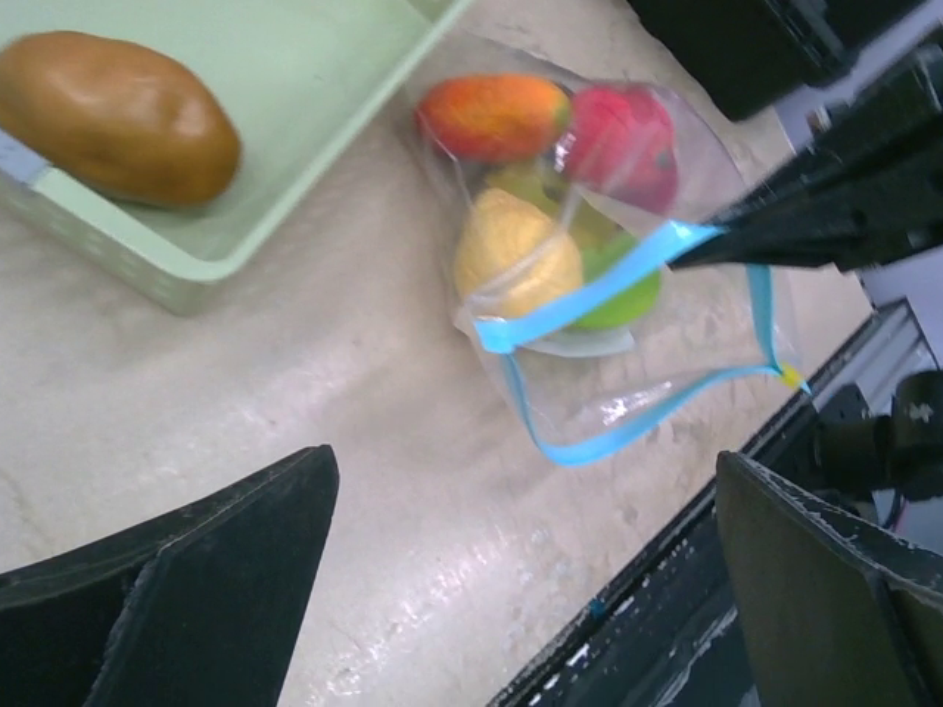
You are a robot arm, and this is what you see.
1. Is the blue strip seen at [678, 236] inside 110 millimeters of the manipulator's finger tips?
No.
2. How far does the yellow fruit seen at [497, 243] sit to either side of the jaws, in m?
Left 0.023 meters.
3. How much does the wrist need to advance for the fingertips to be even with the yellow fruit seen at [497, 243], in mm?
186 millimeters.
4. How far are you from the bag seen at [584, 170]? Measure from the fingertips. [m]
0.221 meters.
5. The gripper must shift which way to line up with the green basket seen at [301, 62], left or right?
Left.
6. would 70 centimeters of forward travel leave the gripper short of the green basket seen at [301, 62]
No.
